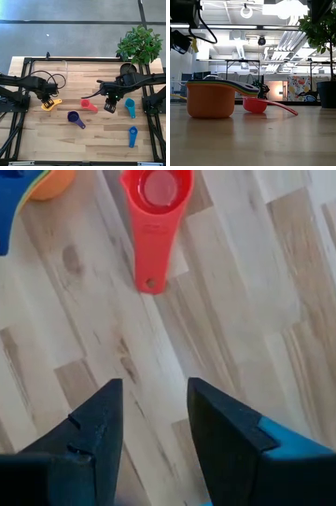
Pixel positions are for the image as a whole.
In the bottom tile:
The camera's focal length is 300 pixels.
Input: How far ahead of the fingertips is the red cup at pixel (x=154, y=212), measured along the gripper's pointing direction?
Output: The forward distance from the fingertips along the tool axis to the red cup at pixel (x=154, y=212) is 21 centimetres.
